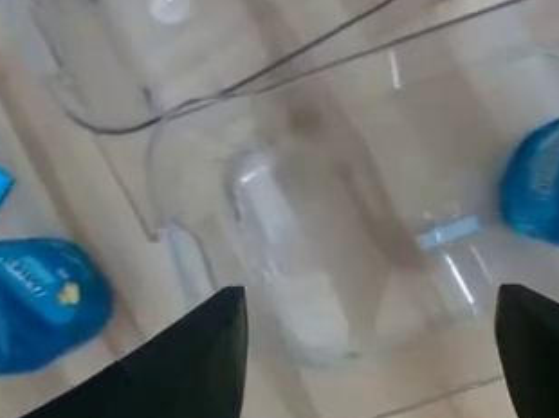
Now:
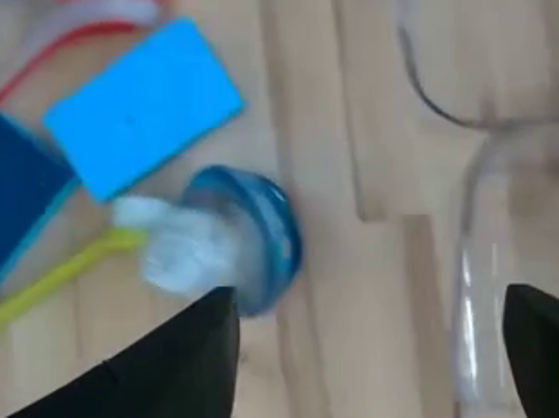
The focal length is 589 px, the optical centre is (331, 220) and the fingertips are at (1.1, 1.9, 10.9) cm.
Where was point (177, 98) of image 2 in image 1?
out of view
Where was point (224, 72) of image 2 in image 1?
out of view
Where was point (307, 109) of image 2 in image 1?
[67, 159]
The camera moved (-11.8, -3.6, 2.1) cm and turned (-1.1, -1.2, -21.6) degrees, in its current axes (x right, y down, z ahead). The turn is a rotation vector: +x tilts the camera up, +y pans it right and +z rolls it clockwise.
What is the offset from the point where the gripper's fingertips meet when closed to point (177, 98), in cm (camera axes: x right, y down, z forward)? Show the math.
Match in image 1: out of view, so can't triangulate
Depth by eye ≈ 34.1 cm
Right of the camera = (x - centre x) × depth / focal length = (177 - 331) × 34.1 / 589 = -8.9 cm
Down from the camera = (y - centre y) × depth / focal length = (98 - 220) × 34.1 / 589 = -7.1 cm
Offset = (right, down, depth) - fingertips = (-8.9, -7.1, 34.1) - (1.1, 1.9, 10.9) = (-10.0, -9.0, 23.2) cm
Between the fingers? no
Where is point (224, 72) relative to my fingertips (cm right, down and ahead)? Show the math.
Match in image 1: out of view, so can't triangulate
Depth by eye ≈ 34.0 cm
Right of the camera = (x - centre x) × depth / focal length = (224 - 331) × 34.0 / 589 = -6.2 cm
Down from the camera = (y - centre y) × depth / focal length = (72 - 220) × 34.0 / 589 = -8.5 cm
Offset = (right, down, depth) - fingertips = (-6.2, -8.5, 34.0) - (1.1, 1.9, 10.9) = (-7.3, -10.4, 23.1) cm
Between the fingers? no
